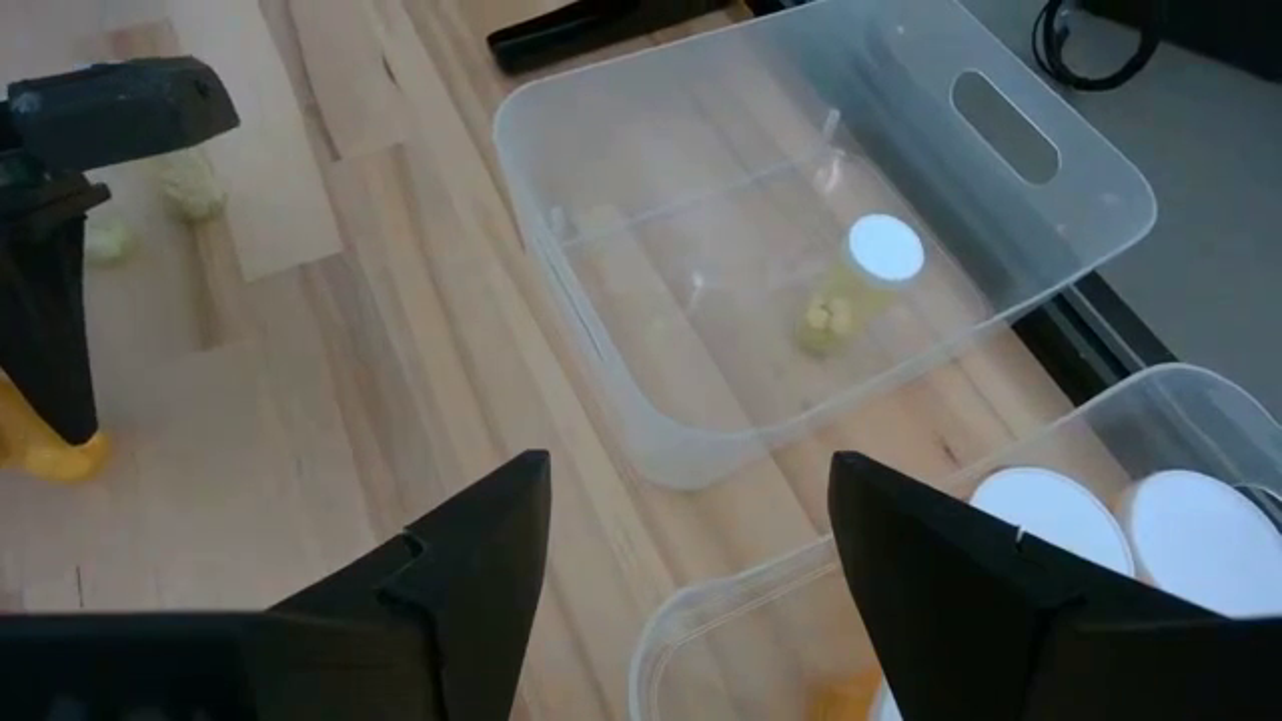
1. how wide would u say the white cap is
Answer in cm. Reply in plain English.
The white cap: about 3 centimetres.
2. Estimate the camera's range to the white cap. Answer in cm. Reply in plain English.
About 22 centimetres.
